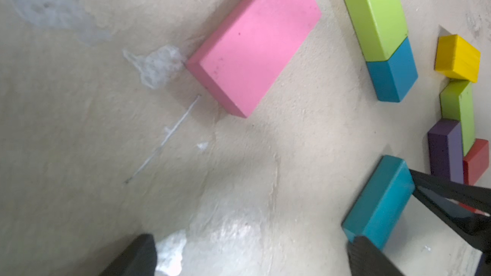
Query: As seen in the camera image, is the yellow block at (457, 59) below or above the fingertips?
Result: Above.
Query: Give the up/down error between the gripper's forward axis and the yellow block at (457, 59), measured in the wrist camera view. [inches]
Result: Up by 1.0 inches.
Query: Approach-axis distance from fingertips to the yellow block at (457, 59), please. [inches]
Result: 5.4 inches.
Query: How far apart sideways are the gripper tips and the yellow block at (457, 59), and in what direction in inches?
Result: Right by 6.4 inches.
